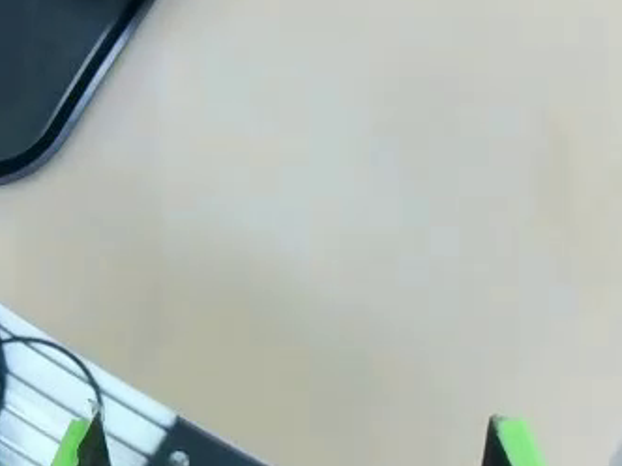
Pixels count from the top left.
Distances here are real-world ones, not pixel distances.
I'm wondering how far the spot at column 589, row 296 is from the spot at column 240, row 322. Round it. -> 23cm
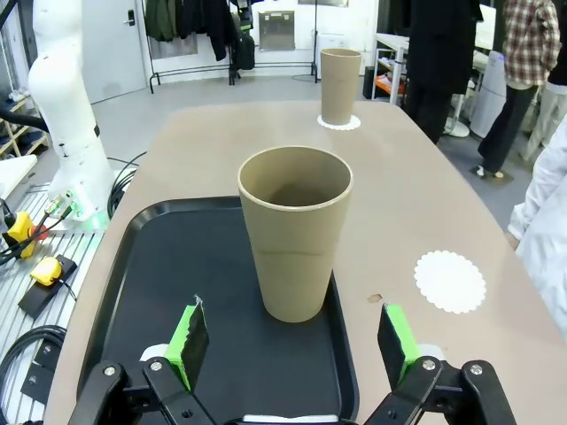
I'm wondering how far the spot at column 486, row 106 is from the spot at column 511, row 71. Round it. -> 91cm
